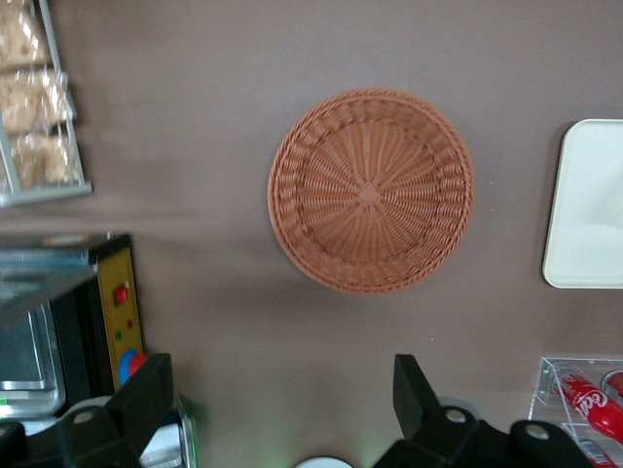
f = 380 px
From the camera, how far is the basket at pixel (x=370, y=190)? (Unit: m)
=> 0.585 m or so.
What is the distance between the camera and the tray at pixel (x=588, y=211)? (Unit: m)
=> About 0.600 m.
Is the point at (x=283, y=403) farther from the camera than the point at (x=217, y=44), or is it the other way around?
=> Farther: the point at (x=283, y=403)
how far apart the basket at pixel (x=370, y=190) and the point at (x=217, y=44)
(Unit: m)
=> Somewhere around 0.311 m.
The point at (x=350, y=86) is how far from the camera? (Unit: m)
=> The point at (x=350, y=86) sits about 0.559 m away.
